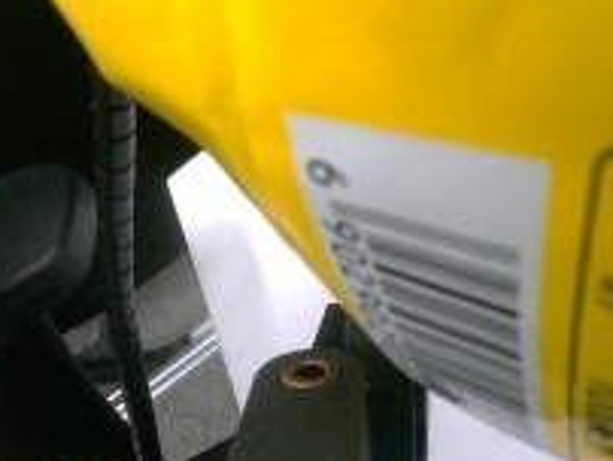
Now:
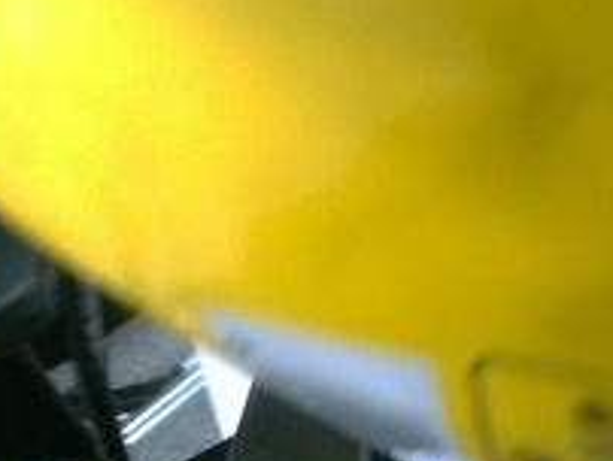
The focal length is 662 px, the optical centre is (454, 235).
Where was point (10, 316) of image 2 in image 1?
[36, 288]
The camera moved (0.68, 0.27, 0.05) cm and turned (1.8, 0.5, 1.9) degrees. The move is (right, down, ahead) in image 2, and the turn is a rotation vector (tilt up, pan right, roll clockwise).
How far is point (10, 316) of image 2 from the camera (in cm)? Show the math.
Match in image 1: (36, 288)
Lens distortion: small
Corrected for the turn = (36, 288) rotated by (-1.8, -0.5, -1.9) degrees = (29, 323)
Parallax in x = 29 − 10 = 19 px
Pixels from centre = 29 − 454 = -425 px
Depth = (focal length × move right − pixels from centre × move ahead) / parallax = (662 × 0.68 − (-425) × 0.05) / 19 = (450.16 − (-21.25)) / 19 = 471.41 / 19 = 24.8 cm
